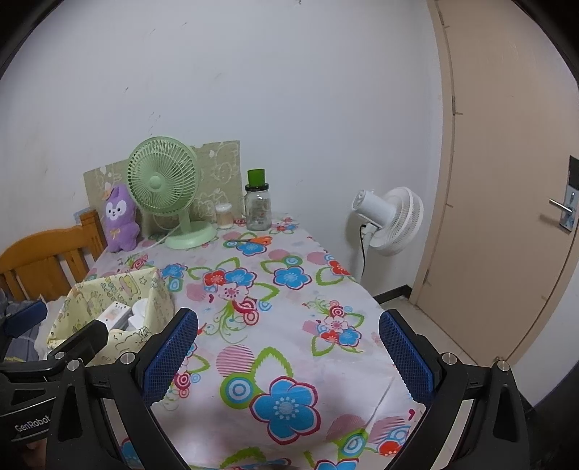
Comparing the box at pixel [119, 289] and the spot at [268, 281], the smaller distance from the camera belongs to the box at pixel [119, 289].
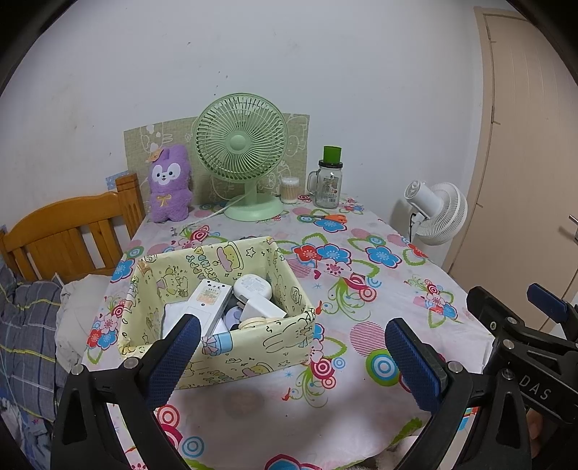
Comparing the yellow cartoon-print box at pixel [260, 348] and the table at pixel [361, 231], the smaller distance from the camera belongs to the yellow cartoon-print box.
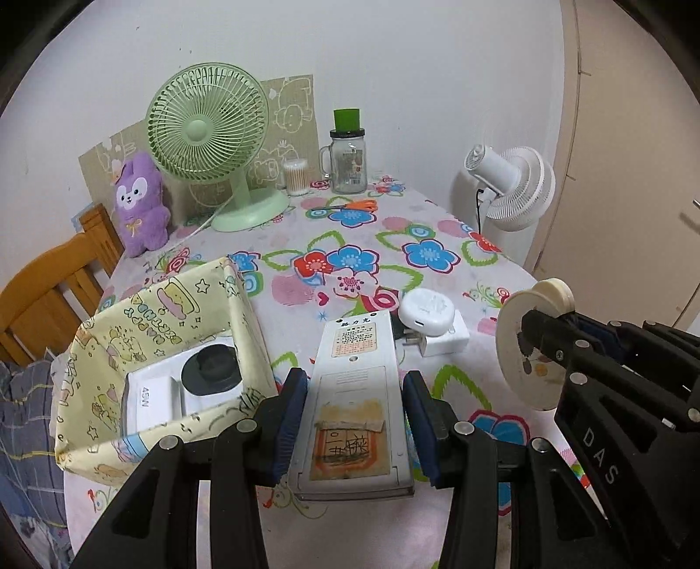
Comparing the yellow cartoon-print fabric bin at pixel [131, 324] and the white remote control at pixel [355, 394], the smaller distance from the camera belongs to the white remote control.
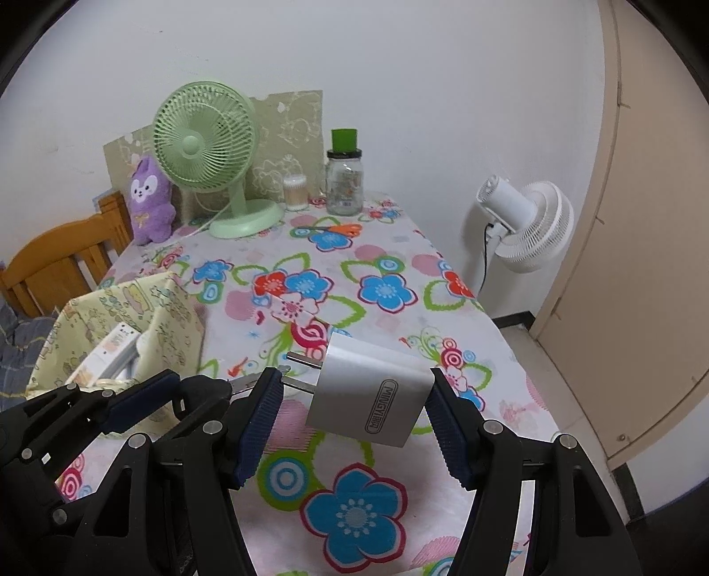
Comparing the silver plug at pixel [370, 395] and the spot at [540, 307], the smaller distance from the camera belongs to the silver plug at pixel [370, 395].
